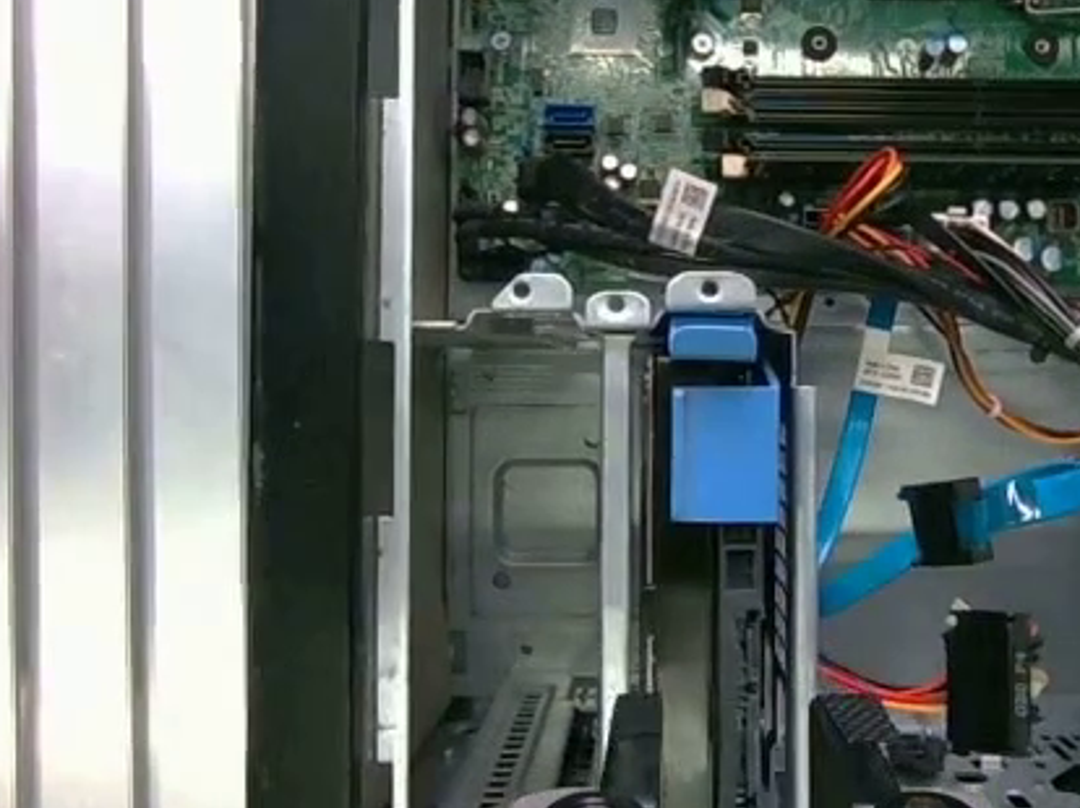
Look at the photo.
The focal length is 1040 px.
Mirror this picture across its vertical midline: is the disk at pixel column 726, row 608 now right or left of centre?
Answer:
Left.
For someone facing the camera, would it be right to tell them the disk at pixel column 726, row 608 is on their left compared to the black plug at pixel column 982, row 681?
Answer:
No.
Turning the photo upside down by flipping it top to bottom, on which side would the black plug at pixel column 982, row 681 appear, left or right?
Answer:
Right.
